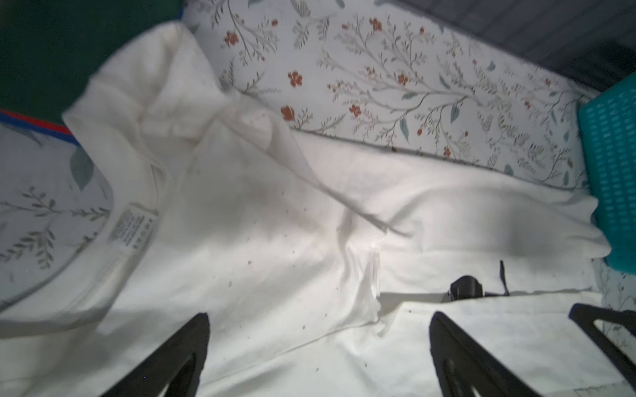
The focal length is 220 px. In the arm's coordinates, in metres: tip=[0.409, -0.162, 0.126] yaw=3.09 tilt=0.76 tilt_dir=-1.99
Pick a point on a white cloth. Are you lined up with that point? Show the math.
White cloth: pixel (153, 102)
Where the gripper would land if it went straight down: (275, 290)
Error right in the image ≈ -0.091 m
Error up in the image ≈ 0.117 m
Image right, in the arm's axes = (cos(yaw), sin(yaw)) = (cos(3.09), sin(3.09)) = (-0.999, 0.052)
Image up, in the arm's axes = (-sin(yaw), cos(yaw)) = (-0.052, -0.999)
Move = error right × image right + error up × image up = -0.091 × (-0.999, 0.052) + 0.117 × (-0.052, -0.999) = (0.085, -0.122) m
New position = tip + move = (0.409, -0.162) + (0.085, -0.122) = (0.494, -0.284) m
Length of the move = √(0.085² + (-0.122)²) = 0.149 m
Lined up (within 0.02 m)? 0.149 ≥ 0.02, so no
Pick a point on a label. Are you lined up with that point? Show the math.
Label: pixel (133, 229)
Where the gripper would land if it went straight down: (275, 290)
Error right in the image ≈ -0.111 m
Error up in the image ≈ 0.046 m
Image right, in the arm's axes = (cos(yaw), sin(yaw)) = (cos(3.09), sin(3.09)) = (-0.999, 0.052)
Image up, in the arm's axes = (-sin(yaw), cos(yaw)) = (-0.052, -0.999)
Move = error right × image right + error up × image up = -0.111 × (-0.999, 0.052) + 0.046 × (-0.052, -0.999) = (0.108, -0.052) m
New position = tip + move = (0.409, -0.162) + (0.108, -0.052) = (0.517, -0.214) m
Length of the move = √(0.108² + (-0.052)²) = 0.120 m
Lined up (within 0.02 m)? 0.120 ≥ 0.02, so no
